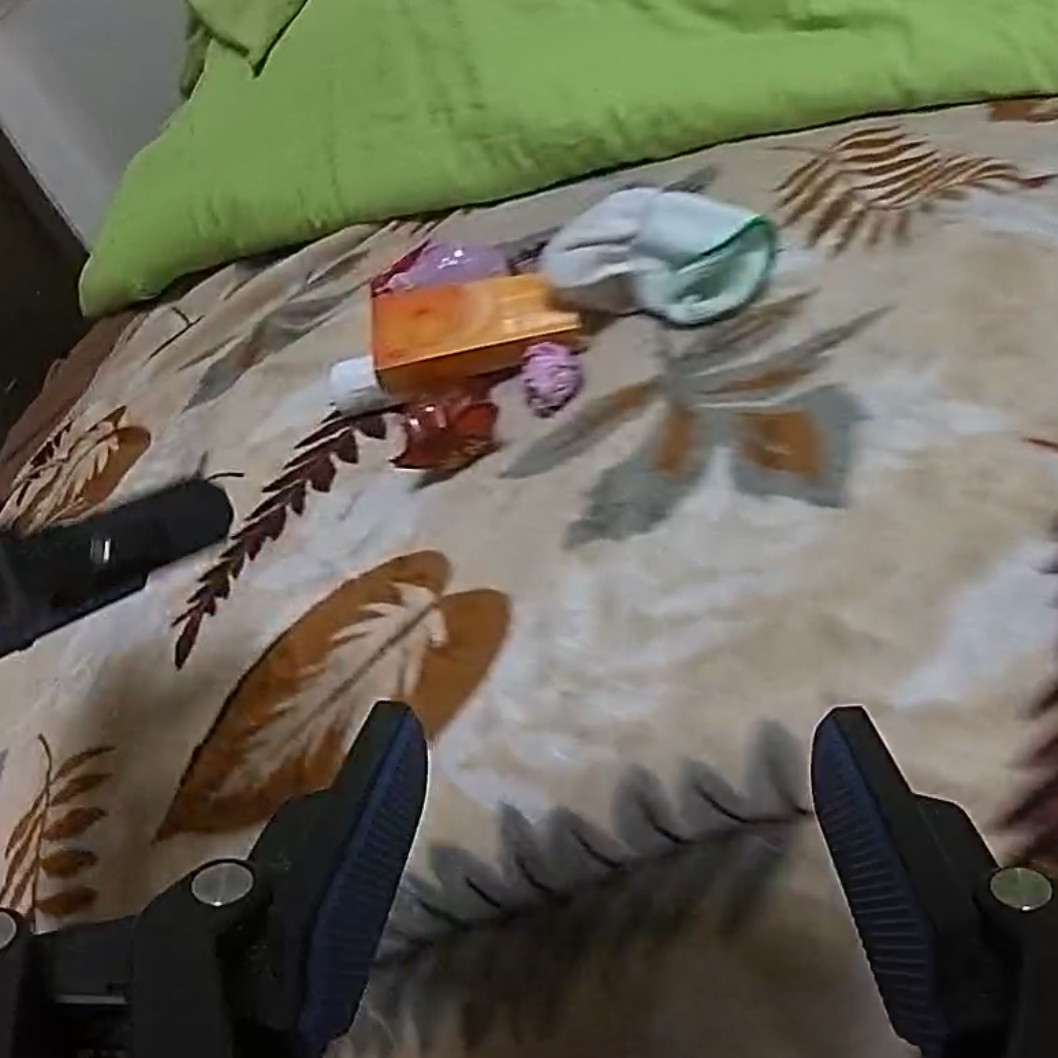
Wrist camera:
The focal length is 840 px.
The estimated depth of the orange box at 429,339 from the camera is 38.5 cm.
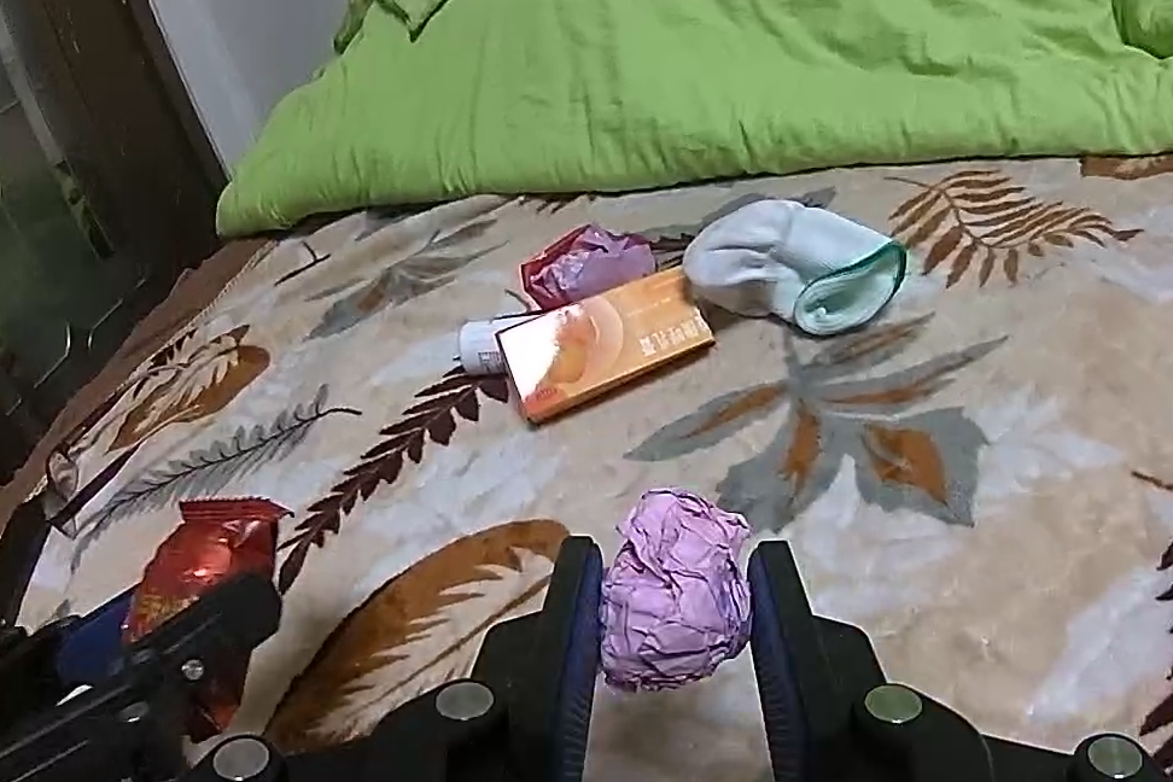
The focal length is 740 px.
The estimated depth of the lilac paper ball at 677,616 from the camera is 11.4 cm.
